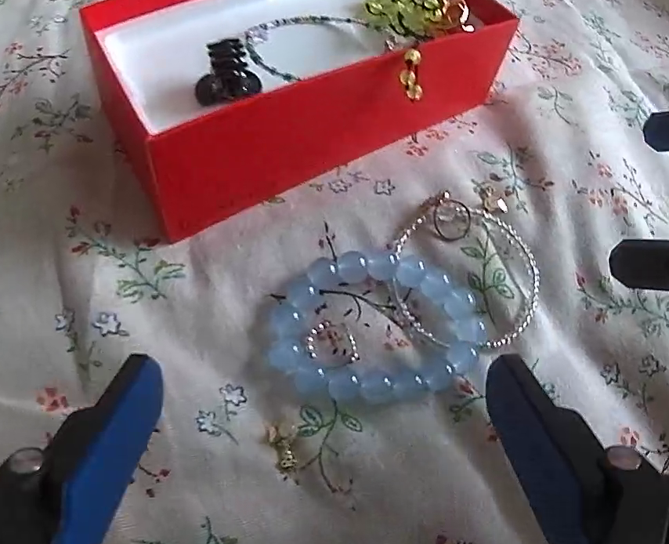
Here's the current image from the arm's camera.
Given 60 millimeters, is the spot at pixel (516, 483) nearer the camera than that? No
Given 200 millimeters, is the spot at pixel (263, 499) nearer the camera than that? Yes
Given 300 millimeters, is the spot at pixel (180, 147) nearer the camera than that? Yes
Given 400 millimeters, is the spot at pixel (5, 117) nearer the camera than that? Yes
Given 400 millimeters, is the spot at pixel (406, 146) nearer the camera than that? Yes
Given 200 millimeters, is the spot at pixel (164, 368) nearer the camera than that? Yes
